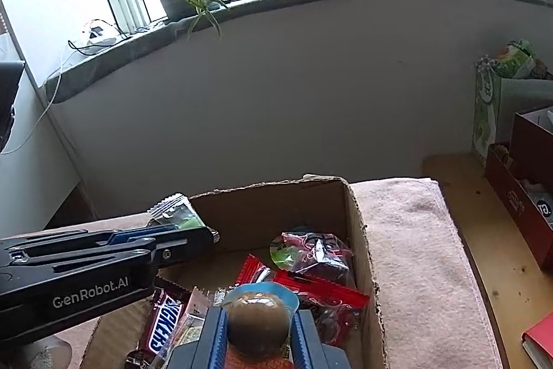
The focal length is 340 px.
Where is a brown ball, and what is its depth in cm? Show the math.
Pixel: (257, 318)
Opposite edges: (254, 291), (262, 361)
Span in pixels = √((262 - 254)² + (361 - 291)²) = 70 px
Real span ≈ 2.7 cm
Distance from the camera = focal length · real span / span in pixels = 340 · 2.7 / 70 = 13.1 cm
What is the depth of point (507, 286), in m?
0.442
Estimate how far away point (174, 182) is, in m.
0.884
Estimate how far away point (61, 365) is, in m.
0.126
